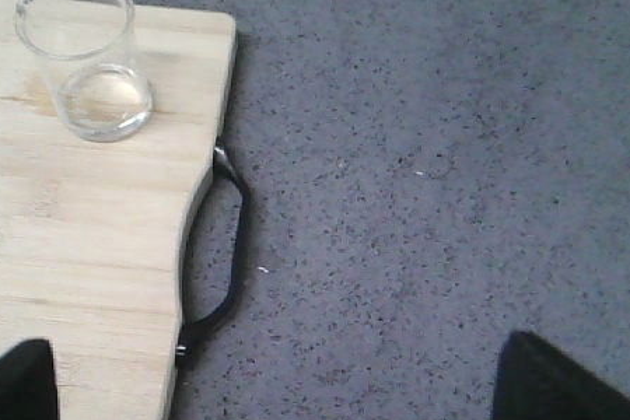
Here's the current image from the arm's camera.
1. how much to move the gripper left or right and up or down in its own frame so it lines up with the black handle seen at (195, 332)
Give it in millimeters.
36 mm to the left, then 79 mm down
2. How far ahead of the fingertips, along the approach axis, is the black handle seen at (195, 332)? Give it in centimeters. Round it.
15 cm
